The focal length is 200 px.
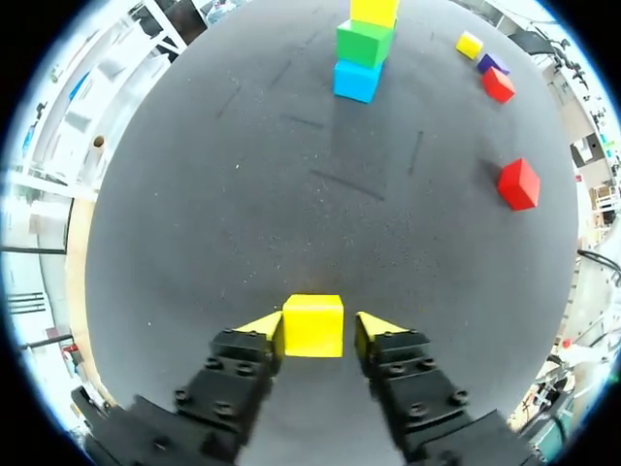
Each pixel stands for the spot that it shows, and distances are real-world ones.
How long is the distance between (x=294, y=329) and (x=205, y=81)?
0.24 meters

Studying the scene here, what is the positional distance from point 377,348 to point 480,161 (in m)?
0.17

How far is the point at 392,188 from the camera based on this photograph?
12.8 cm

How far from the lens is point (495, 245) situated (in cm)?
12.0

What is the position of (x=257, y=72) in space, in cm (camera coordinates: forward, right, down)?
(14.1, -5.9, -15.8)

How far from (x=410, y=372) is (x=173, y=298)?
0.17 metres

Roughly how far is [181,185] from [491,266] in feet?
0.85

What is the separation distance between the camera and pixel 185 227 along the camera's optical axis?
134mm

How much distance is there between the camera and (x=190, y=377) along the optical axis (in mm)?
125

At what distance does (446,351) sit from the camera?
118 mm

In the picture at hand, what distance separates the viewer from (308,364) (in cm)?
12.4

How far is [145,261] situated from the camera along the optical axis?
0.441 feet

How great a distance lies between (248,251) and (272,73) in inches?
6.36

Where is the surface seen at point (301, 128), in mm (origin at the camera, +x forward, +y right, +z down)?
(134, -13, -79)

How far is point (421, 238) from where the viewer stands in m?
0.12

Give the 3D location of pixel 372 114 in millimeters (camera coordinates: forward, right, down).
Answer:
(132, 40, -94)

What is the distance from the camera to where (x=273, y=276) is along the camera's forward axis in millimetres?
129

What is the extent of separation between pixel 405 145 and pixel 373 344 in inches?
5.15
